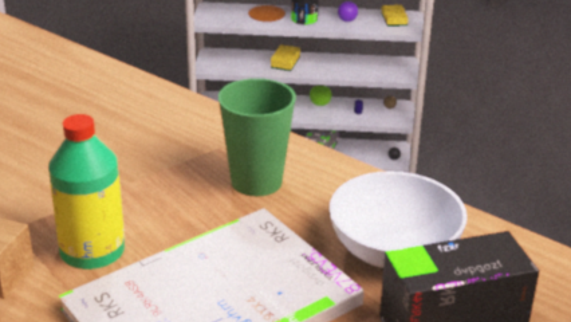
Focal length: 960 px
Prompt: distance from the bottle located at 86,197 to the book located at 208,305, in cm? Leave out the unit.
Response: 15.9

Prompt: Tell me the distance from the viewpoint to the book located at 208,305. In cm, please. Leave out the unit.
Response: 91.9

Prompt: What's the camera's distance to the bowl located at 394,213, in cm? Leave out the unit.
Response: 105.7

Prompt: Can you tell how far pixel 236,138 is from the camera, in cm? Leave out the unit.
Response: 105.2

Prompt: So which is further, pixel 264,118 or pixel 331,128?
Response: pixel 331,128

